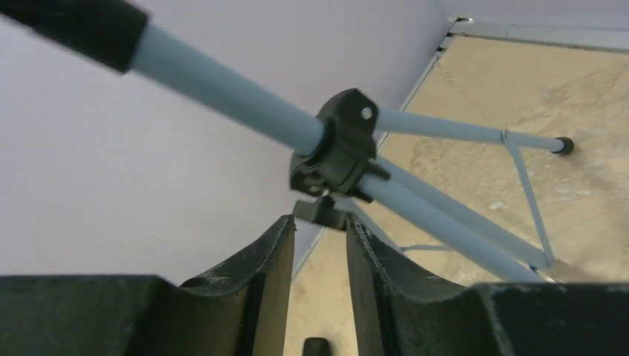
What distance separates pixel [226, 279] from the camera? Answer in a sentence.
Looking through the camera, pixel [226, 279] is about 0.075 m away.
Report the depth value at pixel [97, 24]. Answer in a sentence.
The distance between the lens and pixel [97, 24] is 0.102 m.
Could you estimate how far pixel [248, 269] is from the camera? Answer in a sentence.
Looking through the camera, pixel [248, 269] is about 0.083 m away.
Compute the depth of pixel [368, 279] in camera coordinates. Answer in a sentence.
The image puts pixel [368, 279] at a depth of 0.083 m.
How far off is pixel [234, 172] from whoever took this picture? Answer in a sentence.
Pixel [234, 172] is at a depth of 0.576 m.
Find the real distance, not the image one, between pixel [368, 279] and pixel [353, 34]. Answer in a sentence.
The actual distance between pixel [368, 279] and pixel [353, 34] is close to 0.541 m.
